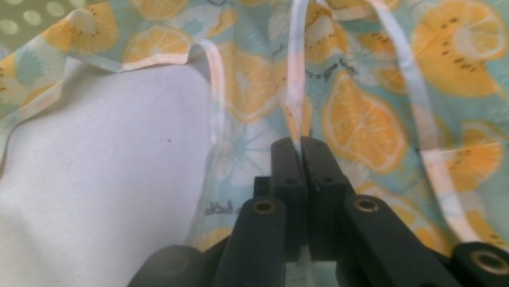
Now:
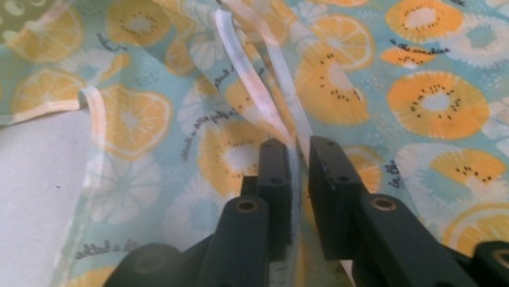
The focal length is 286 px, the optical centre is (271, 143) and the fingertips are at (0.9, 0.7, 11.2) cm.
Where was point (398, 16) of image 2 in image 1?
out of view
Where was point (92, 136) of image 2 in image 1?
[212, 93]
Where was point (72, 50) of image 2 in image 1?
[180, 8]
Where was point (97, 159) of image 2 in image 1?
[219, 116]
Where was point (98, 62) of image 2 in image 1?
[204, 16]
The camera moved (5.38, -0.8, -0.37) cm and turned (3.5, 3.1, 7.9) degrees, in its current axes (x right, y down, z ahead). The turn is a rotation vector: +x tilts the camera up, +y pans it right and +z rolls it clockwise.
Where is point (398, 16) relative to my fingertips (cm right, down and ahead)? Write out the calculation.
Same point in image 1: out of view, so can't triangulate
Estimated depth ≈ 18.9 cm
Right of the camera ≈ 8.5 cm
Down from the camera ≈ -8.5 cm
From the fingertips = (right, down, depth) - fingertips = (8.5, -8.5, 18.9) - (0.9, 0.7, 11.2) = (7.6, -9.2, 7.7) cm
Between the fingers? no
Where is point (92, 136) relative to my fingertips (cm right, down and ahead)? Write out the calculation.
Same point in image 1: (212, 93)
Lens distortion: small
With the camera's turn undone = (212, 93) rotated by (-3.5, -3.1, -7.9) degrees = (191, 120)
Parallax in x = 191 - 92 = 99 px
Pixels from centre = 191 - 271 = -80 px
Depth = (focal length · move right - pixels from centre · move ahead) / parallax = (286 · 5.38 - (-80) · (-0.37)) / 99 = (1538.68 - 29.6) / 99 = 1509.08 / 99 = 15.2 cm
Right of the camera = (x - centre x) · depth / focal length = (92 - 271) · 15.2 / 286 = -9.5 cm
Down from the camera = (y - centre y) · depth / focal length = (136 - 143) · 15.2 / 286 = -0.4 cm
From the fingertips = (right, down, depth) - fingertips = (-9.5, -0.4, 15.2) - (0.9, 0.7, 11.2) = (-10.4, -1.1, 4.0) cm
Between the fingers? no
